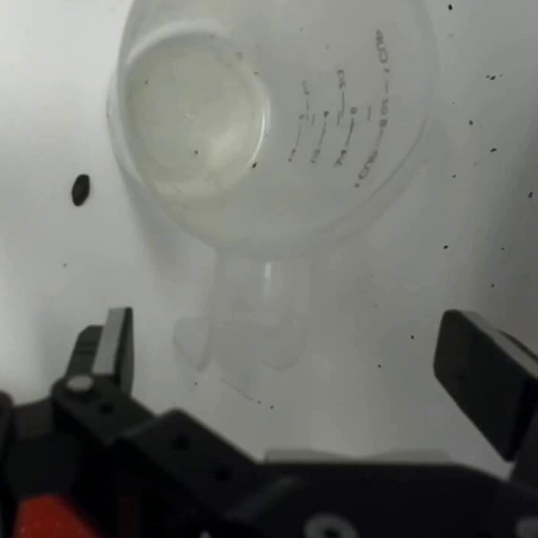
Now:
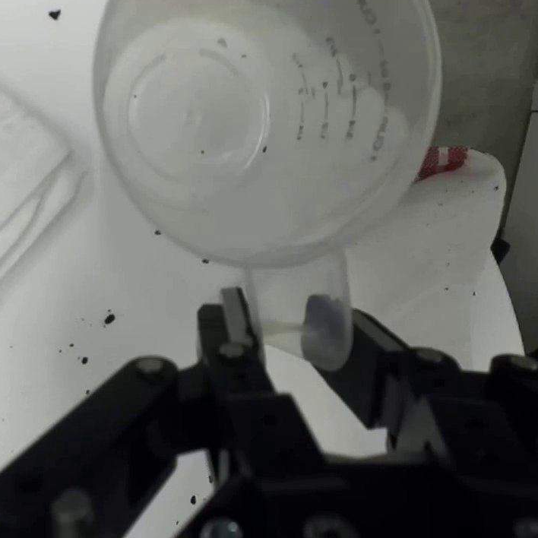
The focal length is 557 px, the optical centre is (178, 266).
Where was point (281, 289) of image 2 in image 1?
moved
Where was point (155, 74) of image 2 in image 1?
moved
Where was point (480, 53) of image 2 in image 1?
out of view
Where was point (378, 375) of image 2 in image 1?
on the gripper
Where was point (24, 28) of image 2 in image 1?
out of view
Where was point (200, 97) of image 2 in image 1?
moved
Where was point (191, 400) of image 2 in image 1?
on the gripper
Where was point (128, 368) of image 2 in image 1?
on the gripper
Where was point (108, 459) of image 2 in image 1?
on the gripper
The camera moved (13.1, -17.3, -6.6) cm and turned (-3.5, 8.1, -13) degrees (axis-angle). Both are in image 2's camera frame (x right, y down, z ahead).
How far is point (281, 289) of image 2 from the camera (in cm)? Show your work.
Same point in image 1: it moved, so can't triangulate
Estimated depth ≈ 16.6 cm
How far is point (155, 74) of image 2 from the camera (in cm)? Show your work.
Same point in image 1: it moved, so can't triangulate
Estimated depth ≈ 20.0 cm
